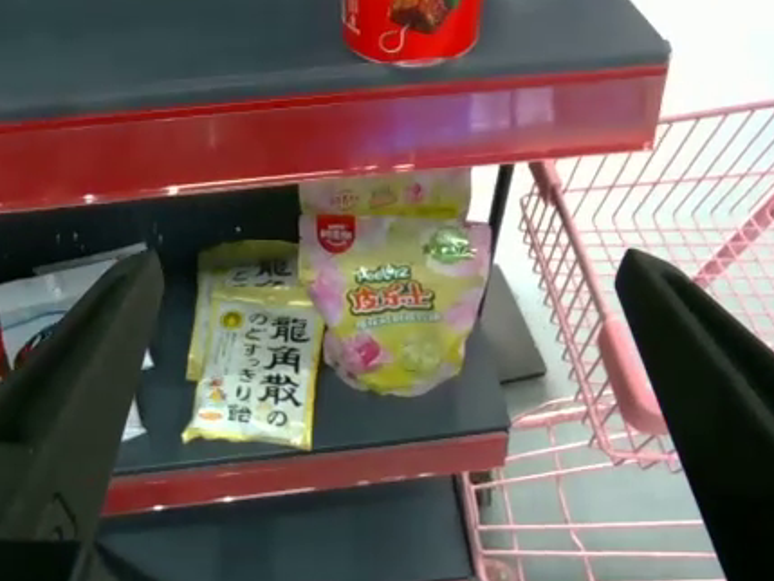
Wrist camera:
<question>Report the point-to-point distance between the red can at <412, 4> and the yellow packet at <260, 370>.</question>
<answer>~444 millimetres</answer>
<question>What's the grasp width for the yellow packet at <260, 370>?</question>
<answer>~119 millimetres</answer>
<question>Can you tell how far the red can at <412, 4> is from the camera?</question>
<answer>~252 millimetres</answer>
<question>I'd like the distance from the camera to the yellow packet at <260, 370>.</question>
<answer>~628 millimetres</answer>
